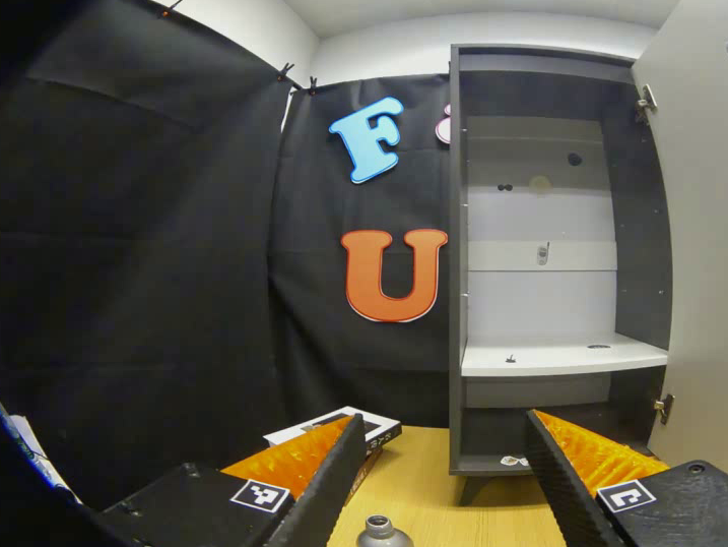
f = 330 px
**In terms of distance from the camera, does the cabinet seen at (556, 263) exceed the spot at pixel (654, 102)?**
yes

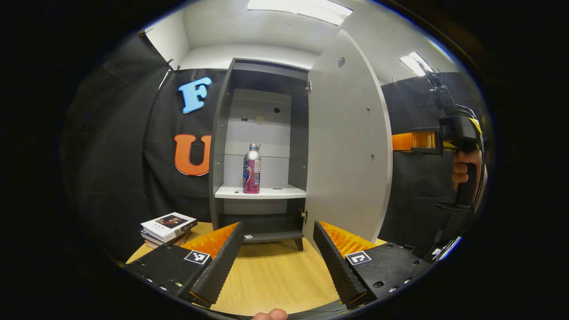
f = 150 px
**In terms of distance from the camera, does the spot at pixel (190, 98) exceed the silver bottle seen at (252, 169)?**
yes

